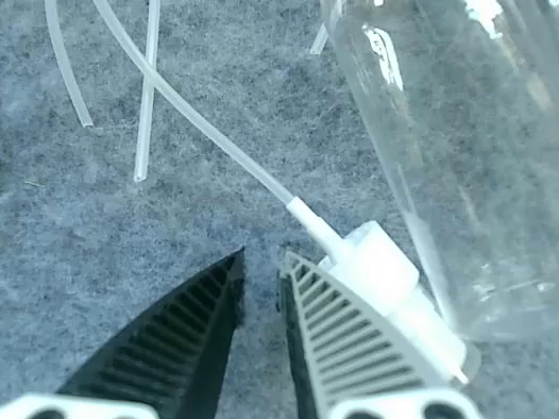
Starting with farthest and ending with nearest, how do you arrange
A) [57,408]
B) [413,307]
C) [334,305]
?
1. [413,307]
2. [334,305]
3. [57,408]

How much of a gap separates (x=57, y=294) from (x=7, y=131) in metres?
0.051

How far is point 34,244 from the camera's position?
0.457 ft

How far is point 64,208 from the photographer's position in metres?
0.139

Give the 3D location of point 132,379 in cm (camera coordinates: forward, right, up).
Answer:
(8.7, -2.7, -3.1)

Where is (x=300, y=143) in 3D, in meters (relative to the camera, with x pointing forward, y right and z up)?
(0.133, 0.006, 0.018)

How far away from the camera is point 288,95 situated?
0.439ft

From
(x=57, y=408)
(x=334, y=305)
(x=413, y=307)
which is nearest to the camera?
(x=57, y=408)

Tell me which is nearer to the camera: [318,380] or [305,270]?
[318,380]

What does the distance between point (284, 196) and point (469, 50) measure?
0.206 ft

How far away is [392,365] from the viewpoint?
0.086m

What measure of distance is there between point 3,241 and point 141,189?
4.5 centimetres

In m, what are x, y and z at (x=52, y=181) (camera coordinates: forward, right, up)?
(0.139, -0.067, 0.008)

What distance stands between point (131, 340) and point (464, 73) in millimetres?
106

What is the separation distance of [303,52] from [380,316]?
0.075 metres

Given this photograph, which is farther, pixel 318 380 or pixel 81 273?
pixel 81 273

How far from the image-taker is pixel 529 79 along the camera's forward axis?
5.06 inches

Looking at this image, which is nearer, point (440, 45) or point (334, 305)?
point (334, 305)

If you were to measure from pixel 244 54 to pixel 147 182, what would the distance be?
0.151 ft

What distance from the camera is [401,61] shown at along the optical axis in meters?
0.131

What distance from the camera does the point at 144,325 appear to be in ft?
0.326

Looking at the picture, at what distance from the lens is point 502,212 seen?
129mm

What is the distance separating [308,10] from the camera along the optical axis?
13.4 cm
